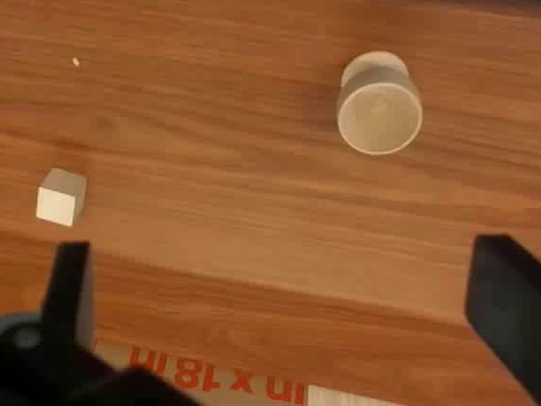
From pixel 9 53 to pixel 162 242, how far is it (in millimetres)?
189

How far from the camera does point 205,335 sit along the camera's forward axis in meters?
0.610

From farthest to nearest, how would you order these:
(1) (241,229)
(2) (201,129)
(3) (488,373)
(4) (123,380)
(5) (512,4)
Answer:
(3) (488,373) → (1) (241,229) → (2) (201,129) → (5) (512,4) → (4) (123,380)

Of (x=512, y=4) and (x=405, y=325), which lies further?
(x=405, y=325)

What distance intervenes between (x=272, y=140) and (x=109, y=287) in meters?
0.206

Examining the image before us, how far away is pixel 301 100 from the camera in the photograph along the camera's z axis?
1.574 ft

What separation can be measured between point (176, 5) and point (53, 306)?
1.188 ft

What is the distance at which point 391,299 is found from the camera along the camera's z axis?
0.564 meters

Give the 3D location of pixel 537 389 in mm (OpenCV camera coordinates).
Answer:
(50, 36, 144)

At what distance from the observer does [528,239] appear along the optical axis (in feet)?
1.710

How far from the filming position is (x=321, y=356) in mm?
605

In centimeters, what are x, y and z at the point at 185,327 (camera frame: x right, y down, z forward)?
(-7.4, 10.9, 60.7)

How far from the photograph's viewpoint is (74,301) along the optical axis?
12.4cm

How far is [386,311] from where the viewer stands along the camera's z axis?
572mm

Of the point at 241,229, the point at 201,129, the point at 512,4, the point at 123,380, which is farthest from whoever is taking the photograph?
the point at 241,229

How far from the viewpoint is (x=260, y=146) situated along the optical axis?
50.2cm

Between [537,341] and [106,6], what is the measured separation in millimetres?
387

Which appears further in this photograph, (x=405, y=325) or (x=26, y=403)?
(x=405, y=325)

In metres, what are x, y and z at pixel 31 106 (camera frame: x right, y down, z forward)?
(-0.179, -0.072, 0.503)

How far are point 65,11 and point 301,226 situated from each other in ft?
0.765

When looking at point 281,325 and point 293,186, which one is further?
point 281,325

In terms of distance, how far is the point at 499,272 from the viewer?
0.512 ft

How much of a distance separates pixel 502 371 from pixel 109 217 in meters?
0.335
